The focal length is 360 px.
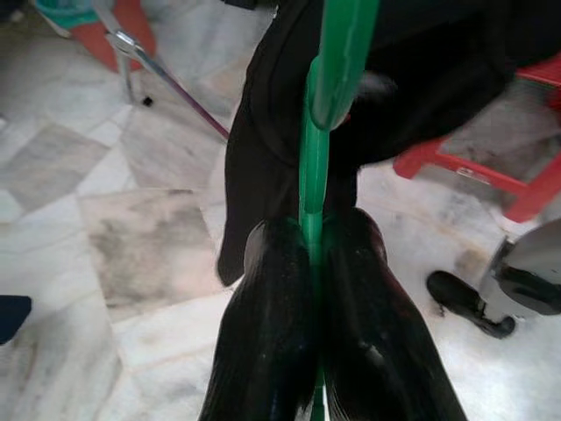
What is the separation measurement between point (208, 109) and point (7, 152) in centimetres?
62.8

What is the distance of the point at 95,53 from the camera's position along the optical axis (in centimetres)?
103.4

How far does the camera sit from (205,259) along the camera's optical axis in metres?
0.883

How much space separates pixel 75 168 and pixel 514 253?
1.072 meters

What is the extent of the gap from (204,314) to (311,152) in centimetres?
82.9

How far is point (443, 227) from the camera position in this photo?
845 mm

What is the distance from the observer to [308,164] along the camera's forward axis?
79 millimetres

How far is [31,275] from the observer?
0.924 metres

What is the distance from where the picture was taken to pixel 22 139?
1067mm

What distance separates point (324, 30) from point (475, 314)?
76.4 centimetres

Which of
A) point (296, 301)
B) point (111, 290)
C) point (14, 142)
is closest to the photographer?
point (296, 301)

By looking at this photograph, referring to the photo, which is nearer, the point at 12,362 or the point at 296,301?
the point at 296,301

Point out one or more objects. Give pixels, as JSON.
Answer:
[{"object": "green wire", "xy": [313, 175]}]

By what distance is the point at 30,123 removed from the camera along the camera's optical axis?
3.559 ft

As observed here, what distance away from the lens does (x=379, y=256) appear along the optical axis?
0.072 metres

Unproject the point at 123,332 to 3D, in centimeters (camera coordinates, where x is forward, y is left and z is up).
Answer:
(84.8, 39.1, -29.8)

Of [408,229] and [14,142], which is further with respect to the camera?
[14,142]

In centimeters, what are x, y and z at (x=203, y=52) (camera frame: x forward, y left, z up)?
(109.9, 25.4, 49.0)
